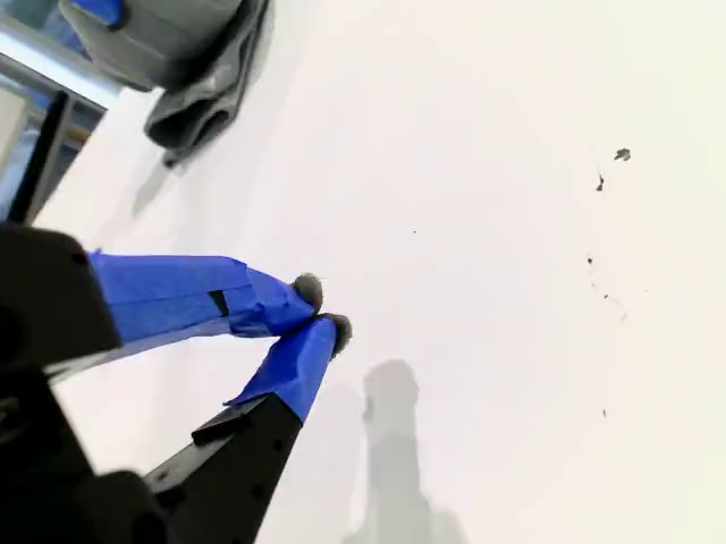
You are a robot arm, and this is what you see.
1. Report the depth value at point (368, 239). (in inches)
7.7 inches
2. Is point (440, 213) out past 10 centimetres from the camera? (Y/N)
Y
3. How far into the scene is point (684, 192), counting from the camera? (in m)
0.119 metres
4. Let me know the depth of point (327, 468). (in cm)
17.0 centimetres
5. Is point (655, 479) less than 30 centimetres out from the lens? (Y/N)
Y
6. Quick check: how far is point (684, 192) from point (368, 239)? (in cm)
10.7 centimetres
